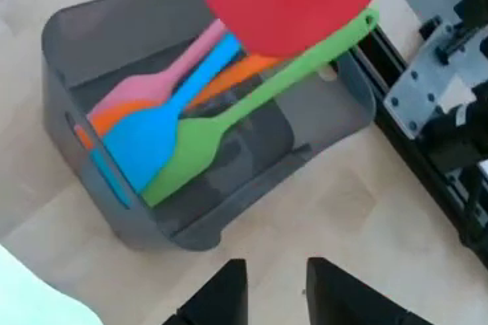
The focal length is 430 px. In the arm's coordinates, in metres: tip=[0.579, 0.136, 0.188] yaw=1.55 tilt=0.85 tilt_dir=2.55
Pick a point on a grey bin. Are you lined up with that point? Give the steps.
Grey bin: pixel (117, 36)
Where the gripper would land if lowered vertically: (94, 317)
Gap right in the picture ≈ -0.018 m (measured in the arm's xy plane; from this camera angle, the point appears right of the landing spot)
Gap up in the picture ≈ 0.151 m
Picture right, in the arm's axes = (cos(yaw), sin(yaw)) = (cos(1.55), sin(1.55)) = (0.021, 1.000)
Picture up, in the arm's axes = (-sin(yaw), cos(yaw)) = (-1.000, 0.021)
Move = gap right * picture right + gap up * picture up = -0.018 * (0.021, 1.000) + 0.151 * (-1.000, 0.021) = (-0.151, -0.015) m
New position = tip + move = (0.579, 0.136) + (-0.151, -0.015) = (0.428, 0.121) m
Distance to move = sqrt((-0.151)^2 + (-0.015)^2) = 0.152 m
Lined up (within 0.02 m)? 0.152 >= 0.02, so no
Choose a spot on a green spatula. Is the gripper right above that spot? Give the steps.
Green spatula: pixel (199, 133)
Where the gripper would land if lowered vertically: (94, 317)
Gap right in the picture ≈ 0.045 m
Gap up in the picture ≈ 0.113 m
Picture right, in the arm's axes = (cos(yaw), sin(yaw)) = (cos(1.55), sin(1.55)) = (0.021, 1.000)
Picture up, in the arm's axes = (-sin(yaw), cos(yaw)) = (-1.000, 0.021)
Move = gap right * picture right + gap up * picture up = 0.045 * (0.021, 1.000) + 0.113 * (-1.000, 0.021) = (-0.112, 0.047) m
New position = tip + move = (0.579, 0.136) + (-0.112, 0.047) = (0.467, 0.183) m
Distance to move = sqrt((-0.112)^2 + 0.047^2) = 0.121 m
Lined up (within 0.02 m)? 0.121 >= 0.02, so no
